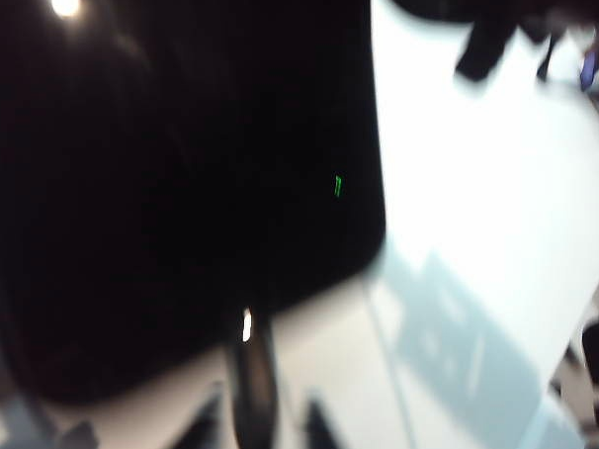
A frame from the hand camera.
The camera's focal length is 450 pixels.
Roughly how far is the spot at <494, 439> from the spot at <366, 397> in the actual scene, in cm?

11.8

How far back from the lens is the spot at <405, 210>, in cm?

35.4

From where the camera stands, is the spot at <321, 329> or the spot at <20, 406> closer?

spot at <20, 406>

